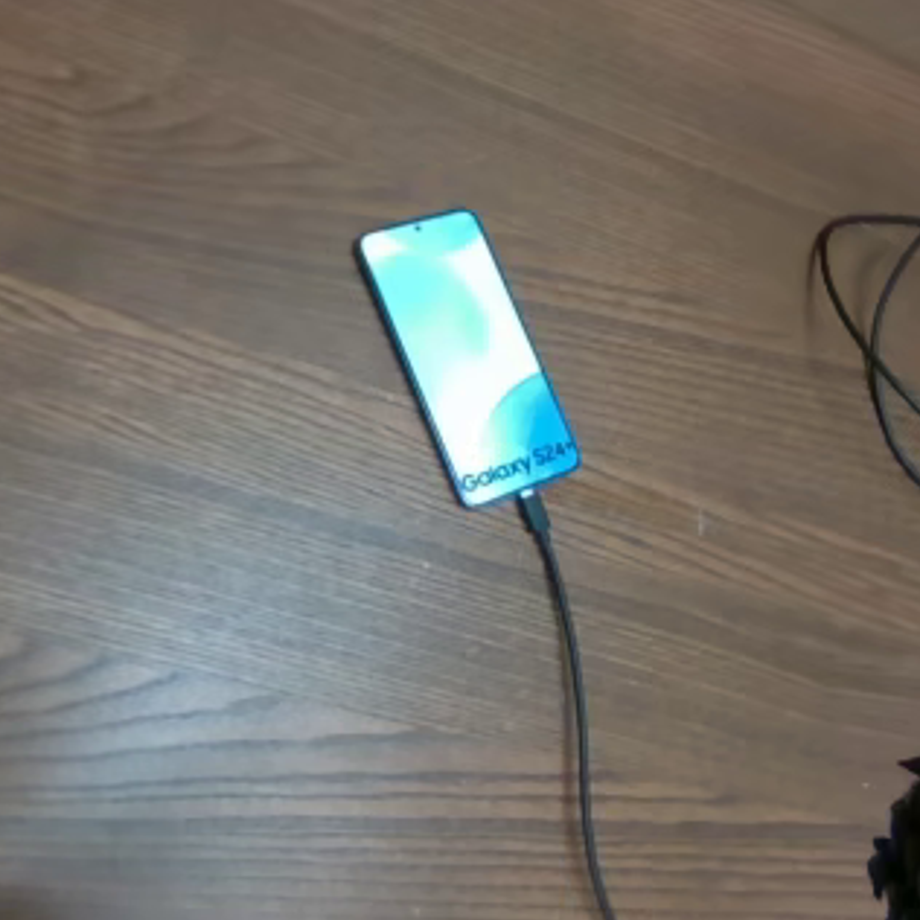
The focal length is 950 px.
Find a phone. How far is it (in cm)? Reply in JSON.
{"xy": [426, 257], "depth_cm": 50.6}
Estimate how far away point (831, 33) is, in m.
0.661
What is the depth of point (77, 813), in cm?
40.3
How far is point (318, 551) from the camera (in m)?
0.462
